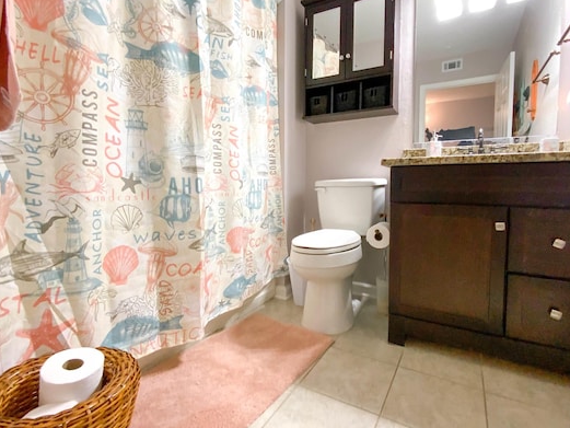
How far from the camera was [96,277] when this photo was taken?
0.93 meters

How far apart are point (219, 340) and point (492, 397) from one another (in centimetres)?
112

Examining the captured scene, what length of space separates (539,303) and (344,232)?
2.71ft

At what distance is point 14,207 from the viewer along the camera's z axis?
78cm

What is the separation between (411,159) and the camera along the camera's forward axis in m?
1.17

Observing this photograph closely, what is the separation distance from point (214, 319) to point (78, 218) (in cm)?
81

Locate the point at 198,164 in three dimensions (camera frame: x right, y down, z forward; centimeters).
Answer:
(-34, -20, 114)

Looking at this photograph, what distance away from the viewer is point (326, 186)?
5.44 ft

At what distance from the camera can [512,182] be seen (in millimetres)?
1002

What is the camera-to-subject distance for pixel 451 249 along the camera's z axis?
1129mm

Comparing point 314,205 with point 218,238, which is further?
point 314,205

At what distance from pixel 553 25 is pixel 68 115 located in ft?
6.90

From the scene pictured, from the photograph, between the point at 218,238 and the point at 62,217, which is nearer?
the point at 62,217

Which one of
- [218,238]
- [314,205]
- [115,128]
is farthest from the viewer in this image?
[314,205]

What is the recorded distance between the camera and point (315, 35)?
5.71ft

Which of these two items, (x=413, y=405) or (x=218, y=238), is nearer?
(x=413, y=405)

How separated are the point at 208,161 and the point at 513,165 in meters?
1.21

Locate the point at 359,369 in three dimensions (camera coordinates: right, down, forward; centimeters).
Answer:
(31, 63, 116)

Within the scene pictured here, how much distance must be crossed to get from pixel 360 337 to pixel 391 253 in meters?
0.46

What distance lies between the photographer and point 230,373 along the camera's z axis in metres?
1.16

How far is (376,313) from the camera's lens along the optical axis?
163 centimetres

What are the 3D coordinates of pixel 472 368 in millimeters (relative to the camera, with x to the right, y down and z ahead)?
(762, 622, 1131)

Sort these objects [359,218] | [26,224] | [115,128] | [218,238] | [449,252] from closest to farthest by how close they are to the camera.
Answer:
[26,224], [115,128], [449,252], [218,238], [359,218]
